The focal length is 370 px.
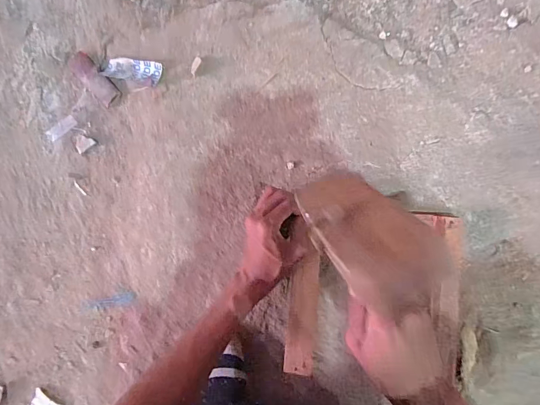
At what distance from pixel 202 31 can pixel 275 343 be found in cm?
46.4

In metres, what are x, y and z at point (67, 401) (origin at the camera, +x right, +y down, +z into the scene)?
(-0.301, 0.294, 0.523)

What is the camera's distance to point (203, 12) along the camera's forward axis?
537 mm

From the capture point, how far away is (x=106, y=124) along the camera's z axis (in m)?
0.54

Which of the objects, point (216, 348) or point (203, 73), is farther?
point (203, 73)

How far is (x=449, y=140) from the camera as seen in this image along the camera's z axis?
53.3cm

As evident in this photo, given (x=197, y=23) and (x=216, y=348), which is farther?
(x=197, y=23)

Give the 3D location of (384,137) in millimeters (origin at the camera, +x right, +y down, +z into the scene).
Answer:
(158, -92, 529)

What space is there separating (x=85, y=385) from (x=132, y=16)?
565mm

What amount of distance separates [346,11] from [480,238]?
37.6cm

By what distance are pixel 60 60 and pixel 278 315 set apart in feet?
1.68

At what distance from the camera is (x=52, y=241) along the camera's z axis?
21.27 inches

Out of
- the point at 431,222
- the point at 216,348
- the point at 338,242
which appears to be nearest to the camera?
the point at 338,242

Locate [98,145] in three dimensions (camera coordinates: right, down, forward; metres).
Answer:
(-0.266, -0.087, 0.541)

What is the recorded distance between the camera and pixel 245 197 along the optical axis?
1.714 feet

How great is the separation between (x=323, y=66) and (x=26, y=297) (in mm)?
564

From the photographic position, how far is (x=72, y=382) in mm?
526

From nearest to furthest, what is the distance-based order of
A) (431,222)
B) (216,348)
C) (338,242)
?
(338,242)
(216,348)
(431,222)

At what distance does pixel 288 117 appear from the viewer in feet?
1.74

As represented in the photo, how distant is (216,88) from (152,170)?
6.02 inches

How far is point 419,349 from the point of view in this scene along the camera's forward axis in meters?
0.35

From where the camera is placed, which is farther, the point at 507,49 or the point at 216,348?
the point at 507,49

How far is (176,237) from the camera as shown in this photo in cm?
52.0
